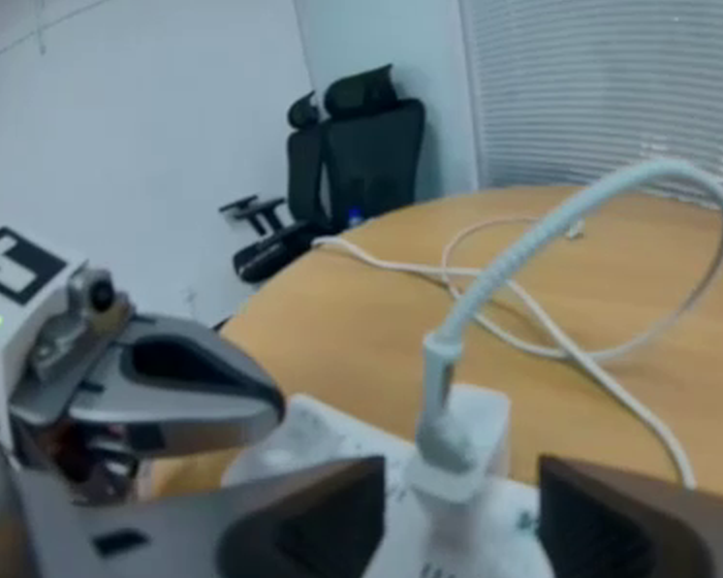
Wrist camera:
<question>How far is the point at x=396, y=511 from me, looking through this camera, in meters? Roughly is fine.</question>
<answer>0.13 m, roughly.</answer>
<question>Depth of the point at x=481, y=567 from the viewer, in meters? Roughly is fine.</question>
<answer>That's 0.09 m.</answer>
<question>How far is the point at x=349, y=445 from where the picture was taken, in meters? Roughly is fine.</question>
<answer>It's 0.17 m away.</answer>
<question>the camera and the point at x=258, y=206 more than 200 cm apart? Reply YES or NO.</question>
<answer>NO</answer>
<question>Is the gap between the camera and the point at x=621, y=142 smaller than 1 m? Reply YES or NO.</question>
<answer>YES</answer>
